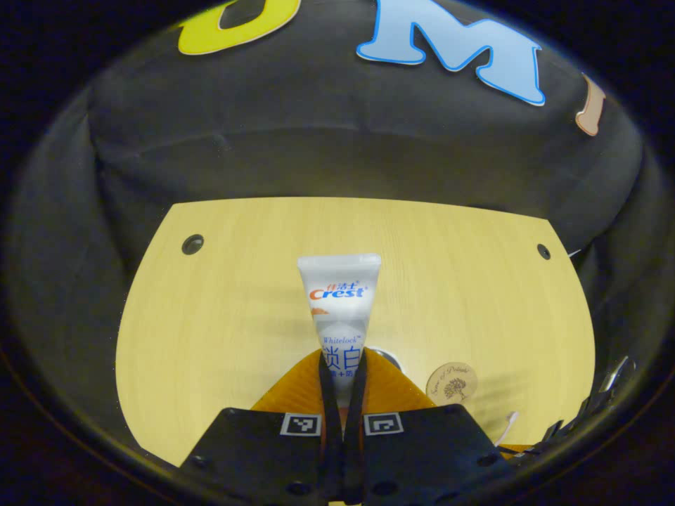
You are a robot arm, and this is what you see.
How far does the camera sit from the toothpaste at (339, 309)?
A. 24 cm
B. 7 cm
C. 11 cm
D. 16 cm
C
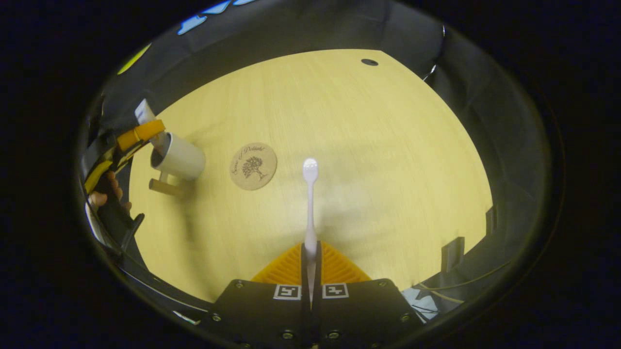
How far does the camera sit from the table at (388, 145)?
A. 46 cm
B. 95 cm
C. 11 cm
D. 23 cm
D
